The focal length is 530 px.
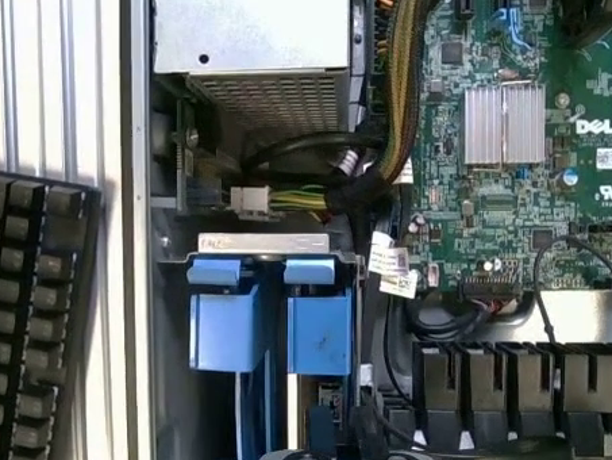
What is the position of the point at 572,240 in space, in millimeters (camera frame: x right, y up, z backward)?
(150, -6, -300)

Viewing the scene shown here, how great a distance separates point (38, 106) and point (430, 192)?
0.262 metres

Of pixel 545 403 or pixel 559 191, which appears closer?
pixel 545 403

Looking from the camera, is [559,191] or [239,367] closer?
[239,367]

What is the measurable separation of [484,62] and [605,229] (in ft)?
0.382

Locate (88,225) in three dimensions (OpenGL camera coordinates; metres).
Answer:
(-0.137, 0.003, -0.333)

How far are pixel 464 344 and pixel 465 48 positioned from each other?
0.556ft

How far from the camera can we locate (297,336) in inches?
7.04

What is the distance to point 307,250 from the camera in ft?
0.587

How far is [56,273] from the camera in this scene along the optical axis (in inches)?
12.39

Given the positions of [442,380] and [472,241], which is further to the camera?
[472,241]

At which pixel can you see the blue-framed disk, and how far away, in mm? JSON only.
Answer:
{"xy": [320, 330], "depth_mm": 178}

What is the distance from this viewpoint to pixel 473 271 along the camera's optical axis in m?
0.311

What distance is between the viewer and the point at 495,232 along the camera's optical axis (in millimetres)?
310

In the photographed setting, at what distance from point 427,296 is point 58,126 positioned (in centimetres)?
26.5

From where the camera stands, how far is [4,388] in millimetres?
318

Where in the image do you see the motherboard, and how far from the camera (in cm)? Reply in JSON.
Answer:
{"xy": [545, 134], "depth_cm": 30.8}

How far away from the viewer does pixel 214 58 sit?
0.172 metres

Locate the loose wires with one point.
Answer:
(451, 322)

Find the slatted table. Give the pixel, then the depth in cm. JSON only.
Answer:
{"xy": [31, 64], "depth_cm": 35.7}

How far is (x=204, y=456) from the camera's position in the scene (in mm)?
236

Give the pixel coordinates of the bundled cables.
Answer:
(346, 180)
